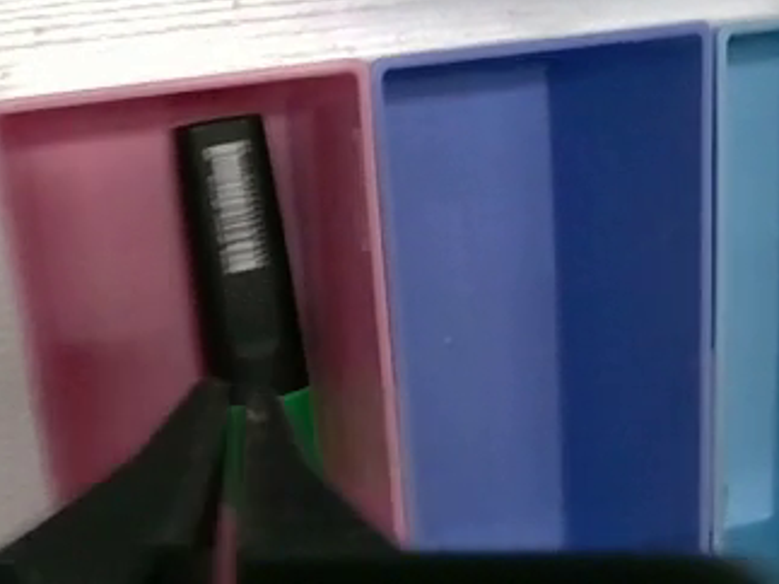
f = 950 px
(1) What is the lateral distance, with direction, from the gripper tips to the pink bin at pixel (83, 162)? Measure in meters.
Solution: My estimate is 0.04 m left.
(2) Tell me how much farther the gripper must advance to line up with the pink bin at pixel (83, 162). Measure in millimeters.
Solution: About 100 mm, forward only.
